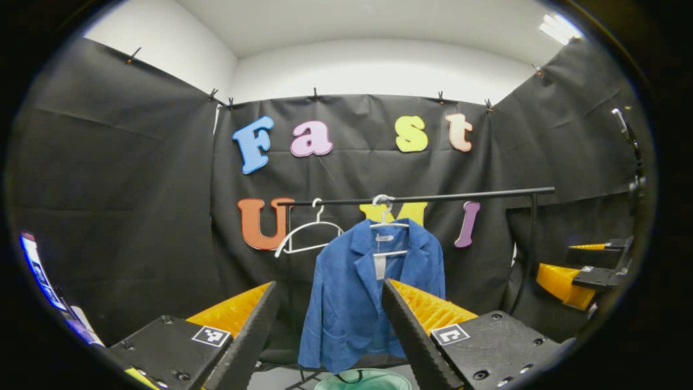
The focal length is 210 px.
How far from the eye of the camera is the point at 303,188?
981 mm

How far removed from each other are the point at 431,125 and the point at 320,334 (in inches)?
45.69

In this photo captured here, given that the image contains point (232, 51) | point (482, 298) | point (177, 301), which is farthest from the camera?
point (232, 51)

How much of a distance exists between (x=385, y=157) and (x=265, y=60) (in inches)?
63.43

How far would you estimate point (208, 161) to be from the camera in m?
0.90

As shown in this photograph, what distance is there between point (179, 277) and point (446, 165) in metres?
1.40

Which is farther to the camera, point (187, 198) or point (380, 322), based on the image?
point (187, 198)

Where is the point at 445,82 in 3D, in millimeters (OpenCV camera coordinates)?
(844, -1058, 1379)

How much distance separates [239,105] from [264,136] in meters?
0.32

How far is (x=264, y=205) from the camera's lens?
0.96m

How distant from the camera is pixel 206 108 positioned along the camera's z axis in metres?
0.87

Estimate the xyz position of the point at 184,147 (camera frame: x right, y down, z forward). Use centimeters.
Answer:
(-75.7, -25.2, 75.1)

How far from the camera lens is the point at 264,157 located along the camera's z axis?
38.29 inches

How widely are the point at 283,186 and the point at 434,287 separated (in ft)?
2.64

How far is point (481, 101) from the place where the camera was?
1.04 m

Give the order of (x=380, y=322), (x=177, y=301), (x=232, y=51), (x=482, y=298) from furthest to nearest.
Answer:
(x=232, y=51) > (x=482, y=298) > (x=177, y=301) > (x=380, y=322)

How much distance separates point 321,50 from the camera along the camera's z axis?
4.868ft

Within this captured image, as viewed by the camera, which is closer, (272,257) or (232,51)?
(272,257)

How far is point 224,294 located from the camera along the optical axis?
0.86 m

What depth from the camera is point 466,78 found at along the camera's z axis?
138.0 cm

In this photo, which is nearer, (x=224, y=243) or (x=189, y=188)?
(x=189, y=188)

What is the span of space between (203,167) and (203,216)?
0.28 meters

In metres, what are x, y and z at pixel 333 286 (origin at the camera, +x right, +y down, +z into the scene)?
(-0.028, 0.265, 0.488)
